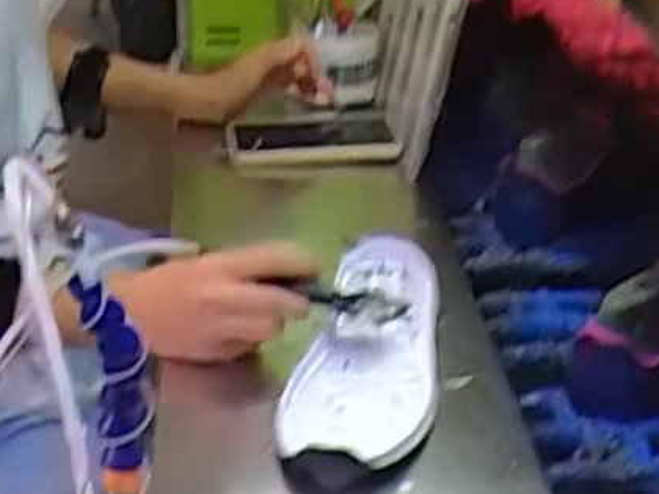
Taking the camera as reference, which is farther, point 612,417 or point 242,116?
point 242,116

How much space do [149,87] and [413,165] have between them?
317mm

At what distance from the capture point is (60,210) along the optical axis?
512 mm

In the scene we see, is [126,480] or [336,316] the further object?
[336,316]

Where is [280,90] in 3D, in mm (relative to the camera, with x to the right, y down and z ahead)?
(-53, -167, 1131)

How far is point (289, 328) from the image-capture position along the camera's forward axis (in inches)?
28.98

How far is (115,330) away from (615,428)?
0.385 meters

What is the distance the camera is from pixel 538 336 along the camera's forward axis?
2.843 feet

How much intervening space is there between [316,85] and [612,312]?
0.479 meters

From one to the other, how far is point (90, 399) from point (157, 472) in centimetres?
7.9

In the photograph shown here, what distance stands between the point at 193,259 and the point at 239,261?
0.105 feet

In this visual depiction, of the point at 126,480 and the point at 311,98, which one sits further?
the point at 311,98

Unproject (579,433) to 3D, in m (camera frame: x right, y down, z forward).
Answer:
(0.182, 0.136, 0.754)

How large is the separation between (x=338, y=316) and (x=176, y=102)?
50.6cm

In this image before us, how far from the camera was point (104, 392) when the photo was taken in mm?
588

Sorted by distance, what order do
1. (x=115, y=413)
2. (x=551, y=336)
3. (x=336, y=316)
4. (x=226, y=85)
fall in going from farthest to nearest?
(x=226, y=85)
(x=551, y=336)
(x=336, y=316)
(x=115, y=413)

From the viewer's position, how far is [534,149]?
3.170ft

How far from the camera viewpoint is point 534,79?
128.8 centimetres

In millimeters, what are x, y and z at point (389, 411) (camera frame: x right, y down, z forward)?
(42, 115, 730)

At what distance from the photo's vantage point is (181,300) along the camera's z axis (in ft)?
2.368

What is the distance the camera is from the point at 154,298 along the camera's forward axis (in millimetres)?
735

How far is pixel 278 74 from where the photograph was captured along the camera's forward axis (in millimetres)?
1101

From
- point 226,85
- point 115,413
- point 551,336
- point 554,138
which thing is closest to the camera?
point 115,413
